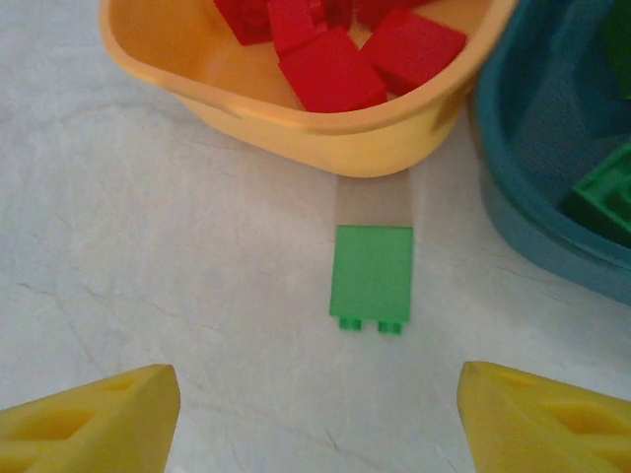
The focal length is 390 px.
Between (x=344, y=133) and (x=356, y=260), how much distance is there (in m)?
0.06

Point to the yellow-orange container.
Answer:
(325, 139)

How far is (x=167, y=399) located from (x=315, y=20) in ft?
0.54

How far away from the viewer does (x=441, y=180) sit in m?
0.17

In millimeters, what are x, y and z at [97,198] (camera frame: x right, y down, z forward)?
(-122, -22, 219)

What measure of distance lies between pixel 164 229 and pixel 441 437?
0.16 m

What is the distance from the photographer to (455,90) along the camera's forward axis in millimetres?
112

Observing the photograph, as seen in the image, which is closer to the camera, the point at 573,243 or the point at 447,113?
the point at 573,243

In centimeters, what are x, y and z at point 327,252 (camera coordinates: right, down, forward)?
(0.8, 0.7, 17.8)

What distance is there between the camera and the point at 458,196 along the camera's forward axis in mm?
170

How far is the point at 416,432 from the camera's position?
0.15 m

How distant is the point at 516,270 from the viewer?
0.514ft

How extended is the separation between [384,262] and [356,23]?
0.13 metres

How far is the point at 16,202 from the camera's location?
234 mm

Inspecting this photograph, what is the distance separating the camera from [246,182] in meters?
0.20

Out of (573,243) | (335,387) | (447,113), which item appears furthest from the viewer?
(335,387)

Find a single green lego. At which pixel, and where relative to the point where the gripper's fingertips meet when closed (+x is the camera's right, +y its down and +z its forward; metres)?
(372, 273), offset (0.023, -0.021, 0.062)

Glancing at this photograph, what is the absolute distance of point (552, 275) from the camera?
6.02 inches

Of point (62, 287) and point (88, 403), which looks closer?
point (88, 403)
